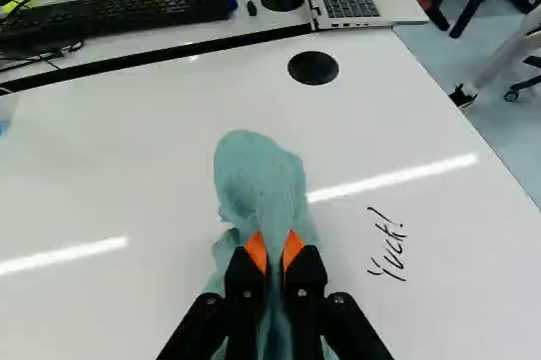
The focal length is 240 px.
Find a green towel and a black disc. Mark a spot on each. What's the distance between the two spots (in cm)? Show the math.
Green towel: at (260, 179), depth ≈ 15.2 cm
Black disc: at (308, 67), depth ≈ 41.8 cm
Difference in the image plane ≈ 23.0 cm
Depth difference = 41.8 - 15.2 = 26.6 cm
Distance = sqrt(difference in the image plane^2 + depth difference^2) = sqrt(23.0^2 + 26.6^2) = 35.2 cm
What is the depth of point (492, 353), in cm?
23.0
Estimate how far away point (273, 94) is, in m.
0.392
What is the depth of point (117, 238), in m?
0.284
